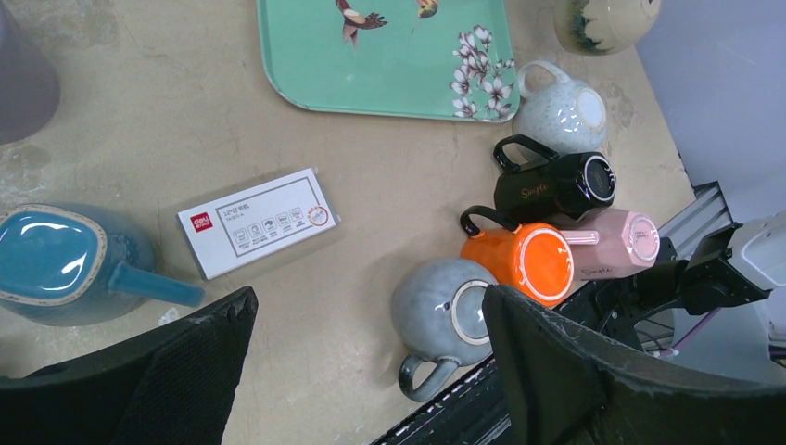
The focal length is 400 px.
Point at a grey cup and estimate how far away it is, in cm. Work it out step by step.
Position in the image: (437, 297)
Endpoints: (444, 259), (444, 383)
Span in the image = 383 - 259 = 124 px
Physical span ≈ 10.4 cm
Depth = focal length · physical span / span in the image = 400 · 10.4 / 124 = 33.5 cm
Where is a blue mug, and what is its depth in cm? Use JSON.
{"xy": [77, 259], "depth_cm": 20.6}
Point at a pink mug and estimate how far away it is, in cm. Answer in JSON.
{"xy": [614, 257], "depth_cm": 40.9}
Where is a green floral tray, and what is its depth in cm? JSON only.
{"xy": [405, 57], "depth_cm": 44.4}
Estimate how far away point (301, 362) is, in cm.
34.9
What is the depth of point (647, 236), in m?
0.415
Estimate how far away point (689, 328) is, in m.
0.571
